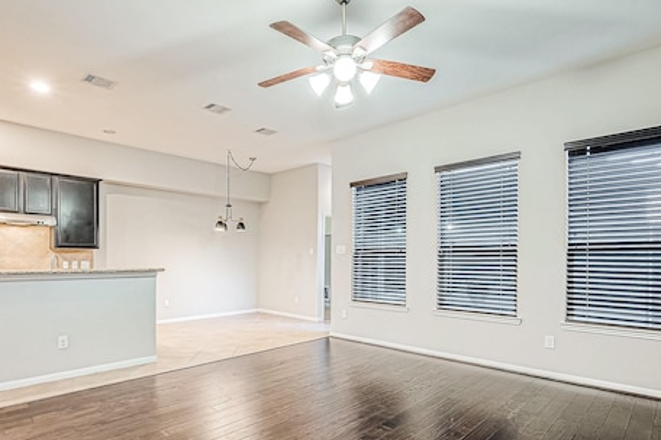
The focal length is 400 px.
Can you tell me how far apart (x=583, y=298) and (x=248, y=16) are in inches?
160

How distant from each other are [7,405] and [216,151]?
190 inches

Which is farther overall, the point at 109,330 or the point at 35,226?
the point at 35,226

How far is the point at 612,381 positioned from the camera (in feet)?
13.0

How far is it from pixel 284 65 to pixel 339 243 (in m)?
3.05

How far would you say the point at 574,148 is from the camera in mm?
4316

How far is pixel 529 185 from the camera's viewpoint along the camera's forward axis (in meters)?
4.57

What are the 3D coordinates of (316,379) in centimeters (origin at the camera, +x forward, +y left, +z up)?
(398, 15, -164)

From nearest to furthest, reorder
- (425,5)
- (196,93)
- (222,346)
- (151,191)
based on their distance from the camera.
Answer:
(425,5) → (196,93) → (222,346) → (151,191)

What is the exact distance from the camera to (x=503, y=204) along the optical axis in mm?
4784

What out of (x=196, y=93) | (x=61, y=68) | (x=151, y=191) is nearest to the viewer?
(x=61, y=68)

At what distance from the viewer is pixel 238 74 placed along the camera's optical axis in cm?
409

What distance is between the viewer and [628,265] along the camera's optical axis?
4008 mm

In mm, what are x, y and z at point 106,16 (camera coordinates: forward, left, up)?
(3045, 1747, 1574)

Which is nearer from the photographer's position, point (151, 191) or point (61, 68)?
point (61, 68)

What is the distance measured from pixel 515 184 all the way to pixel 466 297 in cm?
141

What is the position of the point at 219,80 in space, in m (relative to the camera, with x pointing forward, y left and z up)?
(4.19, 1.18, 1.46)

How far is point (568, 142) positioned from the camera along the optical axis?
4361 mm

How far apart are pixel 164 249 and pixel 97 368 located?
11.6 ft

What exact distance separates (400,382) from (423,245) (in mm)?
1932

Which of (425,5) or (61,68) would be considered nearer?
(425,5)

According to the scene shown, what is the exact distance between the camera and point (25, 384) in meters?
3.43

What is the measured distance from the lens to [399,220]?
565 cm
